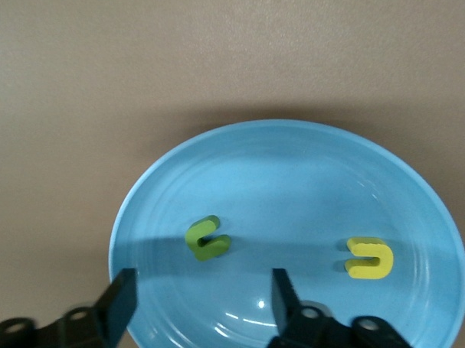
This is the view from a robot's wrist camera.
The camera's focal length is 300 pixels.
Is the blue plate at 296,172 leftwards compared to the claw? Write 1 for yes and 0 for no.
0
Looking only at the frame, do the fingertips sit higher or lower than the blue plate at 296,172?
lower
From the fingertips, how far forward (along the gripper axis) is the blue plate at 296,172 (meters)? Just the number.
0.007
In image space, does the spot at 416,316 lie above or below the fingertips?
below
